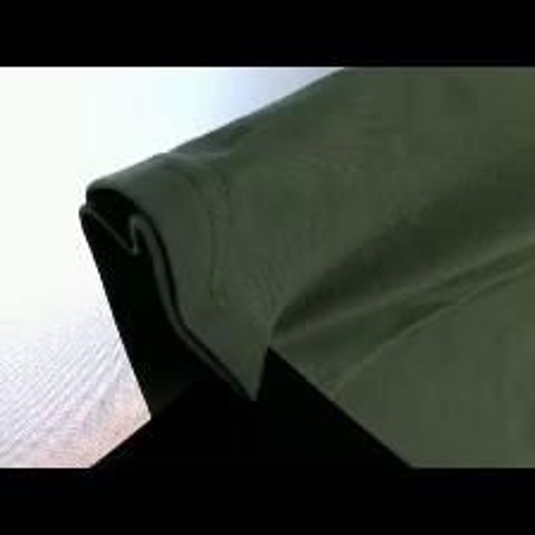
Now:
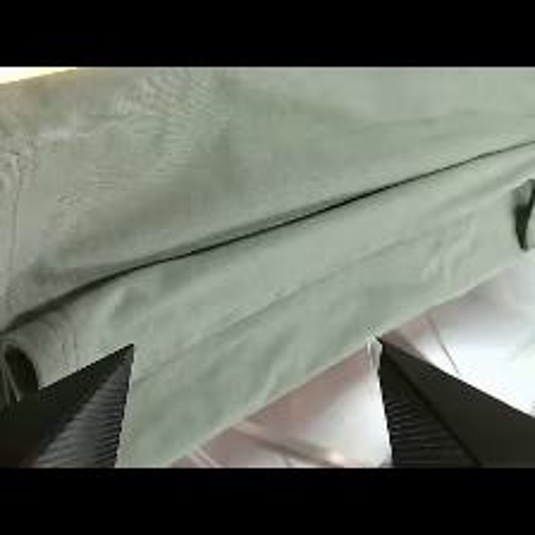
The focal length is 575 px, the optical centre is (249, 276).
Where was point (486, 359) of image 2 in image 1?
out of view
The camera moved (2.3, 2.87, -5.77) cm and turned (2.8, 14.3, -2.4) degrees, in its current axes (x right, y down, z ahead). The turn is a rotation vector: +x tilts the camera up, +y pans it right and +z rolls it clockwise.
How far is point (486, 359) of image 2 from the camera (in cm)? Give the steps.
Same point in image 1: out of view, so can't triangulate
Depth by eye ≈ 57.6 cm
